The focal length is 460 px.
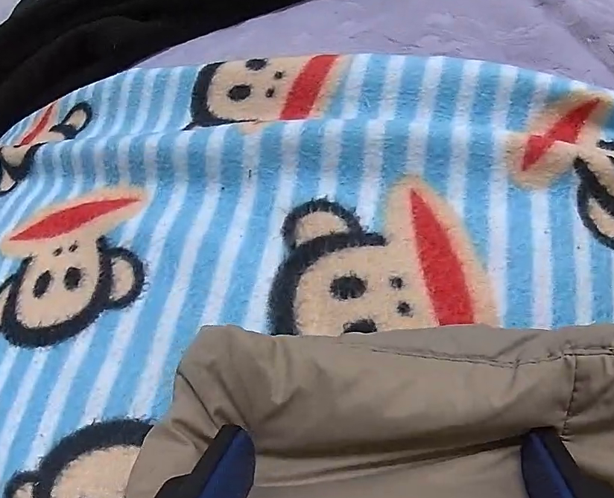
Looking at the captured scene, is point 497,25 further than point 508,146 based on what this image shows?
Yes

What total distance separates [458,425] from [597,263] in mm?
79

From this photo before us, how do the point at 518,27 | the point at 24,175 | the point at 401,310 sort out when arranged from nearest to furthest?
1. the point at 401,310
2. the point at 24,175
3. the point at 518,27

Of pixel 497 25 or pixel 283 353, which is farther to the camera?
pixel 497 25

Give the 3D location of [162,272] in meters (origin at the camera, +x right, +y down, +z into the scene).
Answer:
(-0.050, 0.007, 0.154)

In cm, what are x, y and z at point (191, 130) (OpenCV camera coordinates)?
(-4.9, -5.0, 18.4)

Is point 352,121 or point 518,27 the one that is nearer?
point 352,121

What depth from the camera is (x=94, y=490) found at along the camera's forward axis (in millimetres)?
106

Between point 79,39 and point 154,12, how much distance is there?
55mm

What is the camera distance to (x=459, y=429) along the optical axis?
9.3cm

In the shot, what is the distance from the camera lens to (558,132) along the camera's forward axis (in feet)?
0.528

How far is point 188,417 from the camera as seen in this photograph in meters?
0.109

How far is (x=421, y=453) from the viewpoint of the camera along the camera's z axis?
9.7cm

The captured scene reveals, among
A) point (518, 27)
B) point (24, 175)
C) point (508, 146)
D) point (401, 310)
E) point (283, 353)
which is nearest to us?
point (283, 353)

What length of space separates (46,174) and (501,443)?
0.226 meters

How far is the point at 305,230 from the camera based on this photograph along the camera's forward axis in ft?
0.511

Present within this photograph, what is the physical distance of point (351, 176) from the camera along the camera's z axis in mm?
164

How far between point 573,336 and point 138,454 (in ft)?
0.376

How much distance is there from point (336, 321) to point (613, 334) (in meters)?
0.078

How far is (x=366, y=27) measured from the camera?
26.7 cm

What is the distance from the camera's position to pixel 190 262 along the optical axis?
155mm

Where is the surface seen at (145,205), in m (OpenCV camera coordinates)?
(-0.065, -0.018, 0.177)

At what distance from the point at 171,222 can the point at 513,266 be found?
0.122m
